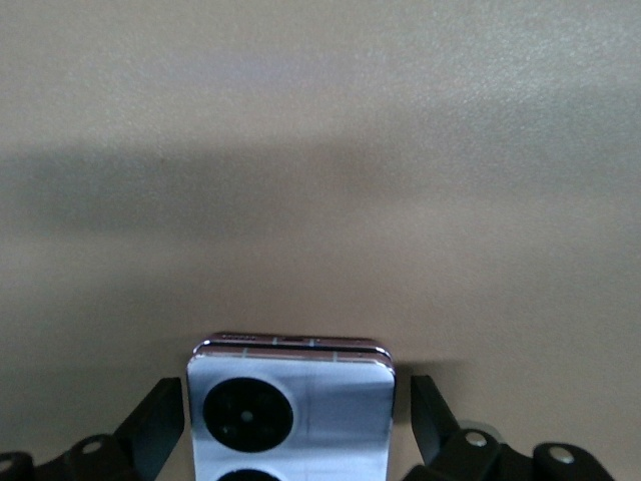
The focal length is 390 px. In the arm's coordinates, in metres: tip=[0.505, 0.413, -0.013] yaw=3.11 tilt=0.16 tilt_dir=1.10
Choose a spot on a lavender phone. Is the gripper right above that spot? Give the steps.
Lavender phone: at (291, 422)
Going straight down, the gripper lands at: (297, 383)
Offset right in the image ~ 0.002 m
Offset up in the image ~ 0.007 m, ignoring height (the point only appears below the landing spot because of the viewpoint)
Image right, in the arm's axes = (cos(yaw), sin(yaw)) = (cos(3.11), sin(3.11)) = (-1.000, 0.032)
Image up, in the arm's axes = (-sin(yaw), cos(yaw)) = (-0.032, -1.000)
Move = offset right * image right + offset up * image up = 0.002 * (-1.000, 0.032) + 0.007 * (-0.032, -1.000) = (-0.002, -0.007) m
Goal = tip + move = (0.505, 0.413) + (-0.002, -0.007) = (0.503, 0.406) m
Length of the move = sqrt((-0.002)**2 + (-0.007)**2) = 0.007 m
Lined up (within 0.02 m)? 0.007 < 0.02, so yes
